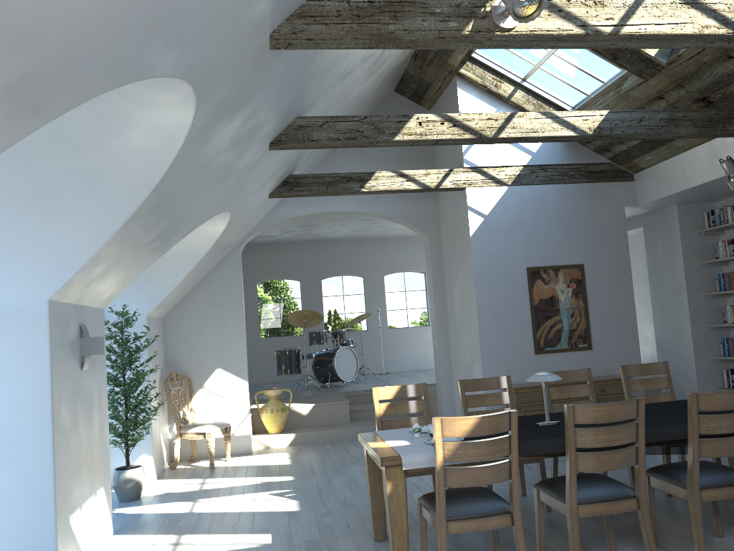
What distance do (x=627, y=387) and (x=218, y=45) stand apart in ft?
14.7

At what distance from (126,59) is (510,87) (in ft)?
20.1

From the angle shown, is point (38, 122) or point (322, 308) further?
point (322, 308)

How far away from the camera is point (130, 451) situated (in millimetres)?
6277

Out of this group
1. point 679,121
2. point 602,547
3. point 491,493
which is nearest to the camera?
point 491,493

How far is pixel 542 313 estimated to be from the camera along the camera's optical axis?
301 inches

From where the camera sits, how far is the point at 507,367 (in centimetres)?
752

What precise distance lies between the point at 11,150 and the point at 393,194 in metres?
5.82

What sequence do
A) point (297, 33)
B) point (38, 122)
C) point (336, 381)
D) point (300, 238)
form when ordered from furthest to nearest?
point (300, 238) > point (336, 381) > point (297, 33) > point (38, 122)

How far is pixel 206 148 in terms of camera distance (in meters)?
4.07

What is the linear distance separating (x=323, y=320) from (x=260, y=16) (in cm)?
1079

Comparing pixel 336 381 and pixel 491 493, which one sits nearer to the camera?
pixel 491 493

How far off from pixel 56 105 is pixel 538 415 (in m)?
3.89

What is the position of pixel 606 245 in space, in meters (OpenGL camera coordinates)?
(2.96, 0.37, -7.86)

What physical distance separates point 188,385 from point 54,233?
15.0 ft

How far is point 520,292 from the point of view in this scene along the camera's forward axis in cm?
763

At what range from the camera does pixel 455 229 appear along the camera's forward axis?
8.16 meters

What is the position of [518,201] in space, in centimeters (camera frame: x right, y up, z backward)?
(184, 90, -773)

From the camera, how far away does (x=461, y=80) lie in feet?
25.5

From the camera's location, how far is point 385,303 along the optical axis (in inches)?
547

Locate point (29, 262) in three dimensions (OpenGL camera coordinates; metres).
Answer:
(-2.06, 0.08, -3.87)

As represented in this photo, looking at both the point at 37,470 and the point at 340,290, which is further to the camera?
the point at 340,290

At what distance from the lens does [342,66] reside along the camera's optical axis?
5315mm
